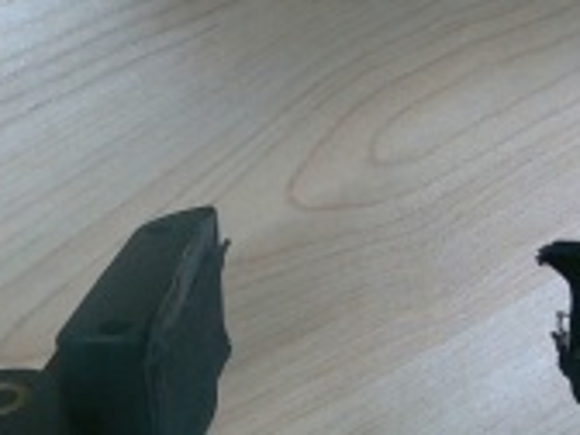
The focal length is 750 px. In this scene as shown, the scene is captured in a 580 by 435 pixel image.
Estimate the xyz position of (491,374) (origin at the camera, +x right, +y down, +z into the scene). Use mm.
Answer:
(49, 38, 176)

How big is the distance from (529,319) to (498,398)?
21mm

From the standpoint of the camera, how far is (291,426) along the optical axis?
17.4cm

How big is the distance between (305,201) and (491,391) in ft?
0.210

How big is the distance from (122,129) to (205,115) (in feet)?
0.063

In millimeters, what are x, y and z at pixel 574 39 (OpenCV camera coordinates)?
(71, -44, 184)

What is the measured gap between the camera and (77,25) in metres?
0.182

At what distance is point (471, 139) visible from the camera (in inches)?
7.13

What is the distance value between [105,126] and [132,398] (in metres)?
0.111

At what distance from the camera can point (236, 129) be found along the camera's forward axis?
180 millimetres

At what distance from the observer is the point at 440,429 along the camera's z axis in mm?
174

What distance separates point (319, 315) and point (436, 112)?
0.185ft

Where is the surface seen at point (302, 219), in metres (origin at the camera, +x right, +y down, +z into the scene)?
(0.003, 0.001, 0.178)

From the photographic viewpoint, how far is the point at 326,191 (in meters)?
0.179

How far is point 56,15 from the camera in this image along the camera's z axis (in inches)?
7.15

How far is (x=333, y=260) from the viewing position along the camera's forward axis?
0.582 feet

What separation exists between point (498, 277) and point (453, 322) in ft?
0.051

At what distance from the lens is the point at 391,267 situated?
0.178 metres
